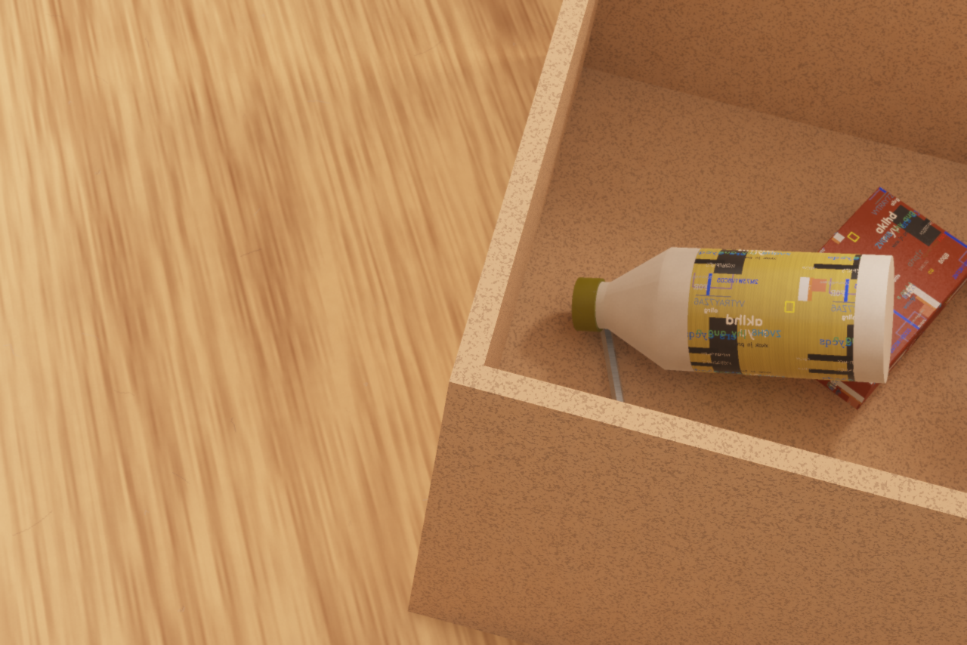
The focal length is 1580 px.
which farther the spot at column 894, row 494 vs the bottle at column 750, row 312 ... bottle at column 750, row 312
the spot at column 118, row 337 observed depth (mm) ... 861
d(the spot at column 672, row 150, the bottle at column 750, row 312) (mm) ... 188
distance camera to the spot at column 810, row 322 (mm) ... 811
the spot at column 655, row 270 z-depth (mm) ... 845
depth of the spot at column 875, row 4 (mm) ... 912
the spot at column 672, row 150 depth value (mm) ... 977
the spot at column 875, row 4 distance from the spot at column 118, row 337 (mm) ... 469
